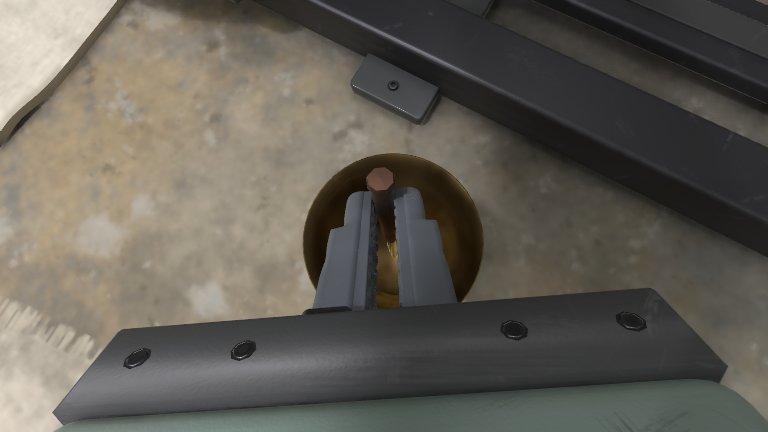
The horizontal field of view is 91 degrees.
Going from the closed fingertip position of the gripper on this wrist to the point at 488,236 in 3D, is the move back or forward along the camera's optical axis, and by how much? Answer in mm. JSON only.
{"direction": "forward", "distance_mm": 95}

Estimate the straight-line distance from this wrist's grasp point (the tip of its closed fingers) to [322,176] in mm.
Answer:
122

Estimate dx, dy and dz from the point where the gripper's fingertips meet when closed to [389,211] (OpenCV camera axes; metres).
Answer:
(0.002, 0.001, -0.005)

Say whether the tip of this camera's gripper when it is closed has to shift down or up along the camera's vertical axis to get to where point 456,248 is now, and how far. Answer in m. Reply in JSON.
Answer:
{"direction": "down", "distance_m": 0.019}

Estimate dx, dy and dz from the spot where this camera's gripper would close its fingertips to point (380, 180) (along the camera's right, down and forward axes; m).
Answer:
(-0.002, -0.010, -0.024)

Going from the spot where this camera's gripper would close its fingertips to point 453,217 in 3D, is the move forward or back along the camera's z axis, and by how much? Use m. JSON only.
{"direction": "forward", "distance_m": 0.025}

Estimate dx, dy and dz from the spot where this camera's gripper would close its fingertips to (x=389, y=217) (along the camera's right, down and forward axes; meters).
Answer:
(0.002, 0.003, 0.002)

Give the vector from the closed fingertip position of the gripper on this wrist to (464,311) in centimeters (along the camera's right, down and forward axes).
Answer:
(1.5, 2.1, -9.0)

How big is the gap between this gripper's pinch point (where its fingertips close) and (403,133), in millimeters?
126

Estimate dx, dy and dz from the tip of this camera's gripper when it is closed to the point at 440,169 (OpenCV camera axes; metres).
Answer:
(0.024, -0.018, 0.001)

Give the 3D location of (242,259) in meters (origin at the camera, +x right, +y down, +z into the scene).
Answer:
(-0.100, 0.031, 0.268)

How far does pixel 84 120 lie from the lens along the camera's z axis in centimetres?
29.4

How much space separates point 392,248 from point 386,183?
0.082 m

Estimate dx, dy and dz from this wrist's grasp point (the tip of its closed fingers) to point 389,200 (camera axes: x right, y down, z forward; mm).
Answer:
(1, -3, -15)

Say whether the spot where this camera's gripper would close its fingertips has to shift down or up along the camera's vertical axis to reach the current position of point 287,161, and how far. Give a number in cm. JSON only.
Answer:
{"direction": "up", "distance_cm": 3.7}

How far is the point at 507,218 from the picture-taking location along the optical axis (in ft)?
0.855

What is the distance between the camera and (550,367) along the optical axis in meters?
0.061

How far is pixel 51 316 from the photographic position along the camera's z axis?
0.269 metres
